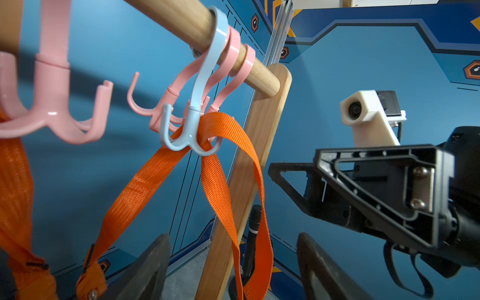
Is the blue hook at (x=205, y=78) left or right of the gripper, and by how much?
0.022 metres to the left
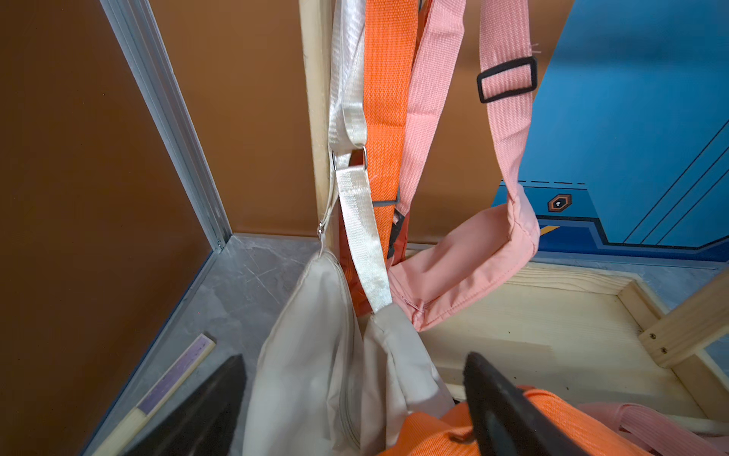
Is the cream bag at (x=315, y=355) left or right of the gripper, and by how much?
0.046 metres to the left
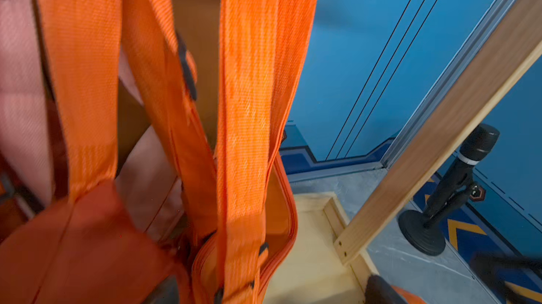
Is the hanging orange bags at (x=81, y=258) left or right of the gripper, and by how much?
0.111 metres to the left
